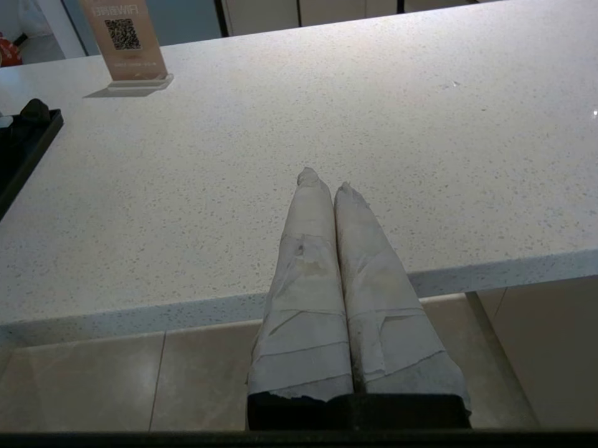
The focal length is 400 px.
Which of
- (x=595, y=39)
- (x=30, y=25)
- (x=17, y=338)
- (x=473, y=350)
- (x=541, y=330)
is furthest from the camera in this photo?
(x=30, y=25)

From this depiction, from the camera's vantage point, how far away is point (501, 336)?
1.147 metres

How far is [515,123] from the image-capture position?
45.3 centimetres

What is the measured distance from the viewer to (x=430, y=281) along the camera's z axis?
12.99 inches

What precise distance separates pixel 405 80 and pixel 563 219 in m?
0.290

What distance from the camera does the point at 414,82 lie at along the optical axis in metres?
0.545

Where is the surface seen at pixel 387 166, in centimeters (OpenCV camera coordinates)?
(9.2, -5.9, 42.1)

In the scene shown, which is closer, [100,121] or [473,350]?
[100,121]

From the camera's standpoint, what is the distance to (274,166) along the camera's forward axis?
0.442m

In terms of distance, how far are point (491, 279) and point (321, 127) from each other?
260mm

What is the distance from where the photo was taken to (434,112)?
486 millimetres

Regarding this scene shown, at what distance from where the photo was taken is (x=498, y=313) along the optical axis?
45.00 inches

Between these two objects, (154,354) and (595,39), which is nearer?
(595,39)

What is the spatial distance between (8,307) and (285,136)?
321mm

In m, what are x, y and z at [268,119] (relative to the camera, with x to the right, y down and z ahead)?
(-0.038, -0.133, 0.516)

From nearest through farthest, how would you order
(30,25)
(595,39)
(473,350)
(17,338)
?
(17,338), (595,39), (473,350), (30,25)

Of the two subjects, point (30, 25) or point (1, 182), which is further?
point (30, 25)

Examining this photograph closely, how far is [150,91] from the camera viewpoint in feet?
2.012

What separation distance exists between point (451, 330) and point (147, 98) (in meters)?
1.060

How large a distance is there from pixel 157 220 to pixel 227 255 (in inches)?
3.69

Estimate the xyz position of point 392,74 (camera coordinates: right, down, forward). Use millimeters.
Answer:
(131, -209, 567)

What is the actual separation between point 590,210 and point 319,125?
290mm

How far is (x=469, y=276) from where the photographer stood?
333 mm
